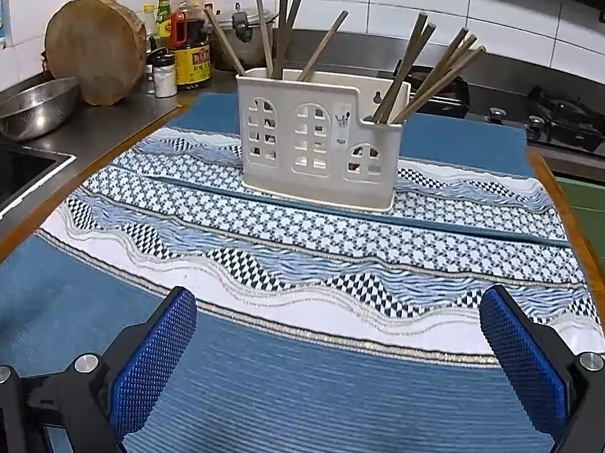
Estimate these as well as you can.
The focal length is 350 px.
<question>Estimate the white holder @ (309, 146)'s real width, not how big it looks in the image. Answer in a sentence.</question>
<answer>The white holder @ (309, 146) is approximately 18.6 centimeters in width.</answer>
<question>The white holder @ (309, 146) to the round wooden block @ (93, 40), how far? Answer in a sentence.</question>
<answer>From the white holder @ (309, 146) to the round wooden block @ (93, 40) it is 73.4 centimeters.</answer>
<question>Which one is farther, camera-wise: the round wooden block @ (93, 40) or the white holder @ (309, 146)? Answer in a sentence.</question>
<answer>Of the two, the round wooden block @ (93, 40) and the white holder @ (309, 146), the farther is the round wooden block.</answer>
